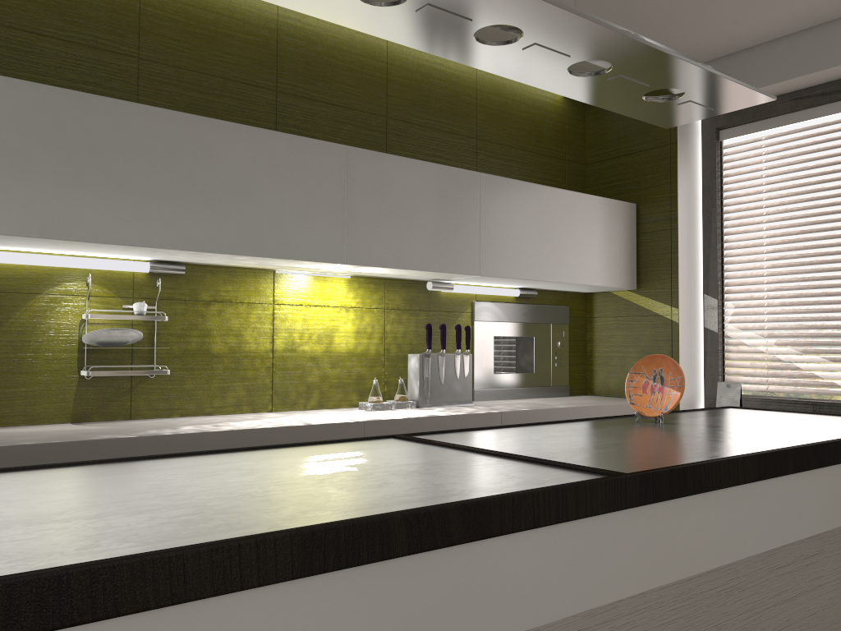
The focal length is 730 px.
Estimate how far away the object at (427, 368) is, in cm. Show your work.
Edges: (428, 323), (425, 401)
Physical span: about 32.5 cm
Apparent span = sqrt((428 - 425)^2 + (401 - 323)^2) = 78 px
Distance = focal length * physical span / apparent span = 730 * 32.5 / 78 = 304.2 cm
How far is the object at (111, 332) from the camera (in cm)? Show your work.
Edges: (88, 332), (143, 336)
Physical span: about 17.6 cm
Apparent span = sqrt((143 - 88)^2 + (336 - 332)^2) = 55 px
Distance = focal length * physical span / apparent span = 730 * 17.6 / 55 = 233.6 cm
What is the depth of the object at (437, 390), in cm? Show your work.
Edges: (407, 379), (472, 379)
Physical span: about 28.4 cm
Apparent span = 472 - 407 = 65 px
Distance = focal length * physical span / apparent span = 730 * 28.4 / 65 = 319.0 cm
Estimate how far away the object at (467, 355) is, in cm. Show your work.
Edges: (466, 325), (468, 376)
Physical span: about 22.0 cm
Apparent span = sqrt((468 - 466)^2 + (376 - 325)^2) = 51 px
Distance = focal length * physical span / apparent span = 730 * 22.0 / 51 = 314.9 cm
